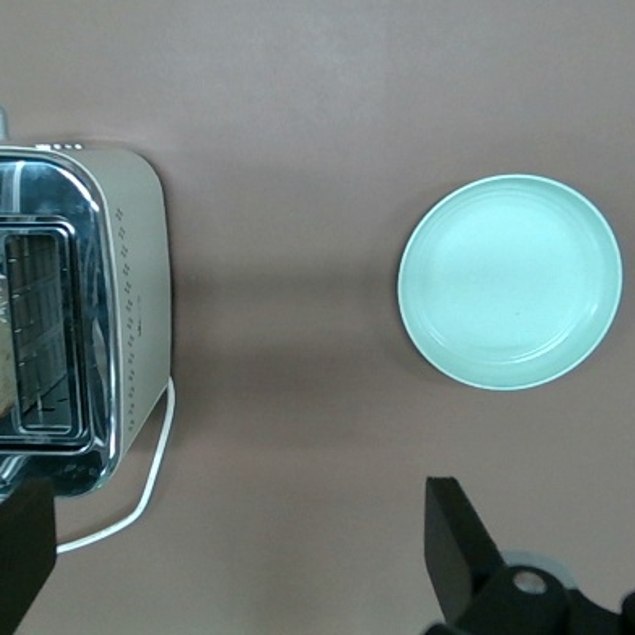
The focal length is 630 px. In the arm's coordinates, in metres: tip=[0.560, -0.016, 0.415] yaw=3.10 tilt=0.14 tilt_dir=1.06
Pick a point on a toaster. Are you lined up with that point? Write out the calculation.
Toaster: at (59, 222)
Going straight down, the gripper lands at: (299, 222)
Error right in the image ≈ -0.149 m
Error up in the image ≈ 0.032 m
Image right, in the arm's axes = (cos(yaw), sin(yaw)) = (cos(3.10), sin(3.10)) = (-0.999, 0.042)
Image up, in the arm's axes = (-sin(yaw), cos(yaw)) = (-0.042, -0.999)
Move = error right · image right + error up · image up = -0.149 · (-0.999, 0.042) + 0.032 · (-0.042, -0.999) = (0.148, -0.038) m
Goal = tip + move = (0.560, -0.016) + (0.148, -0.038) = (0.708, -0.054) m
Length of the move = √(0.148² + (-0.038)²) = 0.153 m
Lined up (within 0.02 m)? 0.153 ≥ 0.02, so no
